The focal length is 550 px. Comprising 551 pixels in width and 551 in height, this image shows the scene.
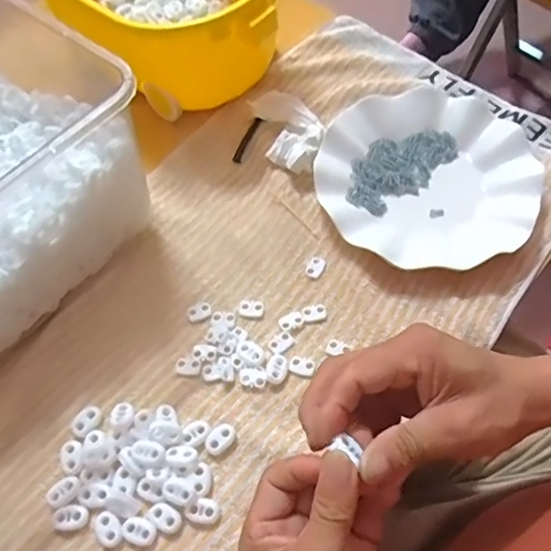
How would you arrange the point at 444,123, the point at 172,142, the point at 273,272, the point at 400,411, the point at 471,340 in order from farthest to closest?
1. the point at 172,142
2. the point at 444,123
3. the point at 273,272
4. the point at 471,340
5. the point at 400,411

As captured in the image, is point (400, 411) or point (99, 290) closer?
point (400, 411)

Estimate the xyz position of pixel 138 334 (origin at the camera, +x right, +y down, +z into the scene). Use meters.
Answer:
(-0.104, 0.046, 0.428)

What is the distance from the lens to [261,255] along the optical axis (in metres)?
0.45

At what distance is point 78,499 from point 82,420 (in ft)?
0.17

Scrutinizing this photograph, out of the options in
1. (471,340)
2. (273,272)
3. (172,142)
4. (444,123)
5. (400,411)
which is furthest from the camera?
(172,142)

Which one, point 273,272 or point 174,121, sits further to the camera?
point 174,121

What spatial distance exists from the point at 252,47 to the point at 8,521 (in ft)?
1.29

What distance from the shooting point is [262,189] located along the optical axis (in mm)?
479

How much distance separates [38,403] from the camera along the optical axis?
409mm

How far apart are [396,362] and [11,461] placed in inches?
10.88

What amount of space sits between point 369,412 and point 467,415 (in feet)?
0.27

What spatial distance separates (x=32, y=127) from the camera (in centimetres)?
42.8

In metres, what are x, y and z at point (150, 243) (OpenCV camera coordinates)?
(-0.101, -0.025, 0.460)

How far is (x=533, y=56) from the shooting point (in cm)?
121.3

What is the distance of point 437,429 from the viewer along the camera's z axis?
0.27 meters

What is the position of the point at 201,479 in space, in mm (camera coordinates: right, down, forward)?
(-49, 135, 361)

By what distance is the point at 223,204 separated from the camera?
1.562 feet

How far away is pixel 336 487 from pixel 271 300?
0.18 meters

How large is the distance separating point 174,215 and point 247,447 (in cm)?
20.6

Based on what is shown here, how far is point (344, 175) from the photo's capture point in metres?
0.47

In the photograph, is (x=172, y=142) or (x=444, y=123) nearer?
(x=444, y=123)

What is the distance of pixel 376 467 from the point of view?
273mm
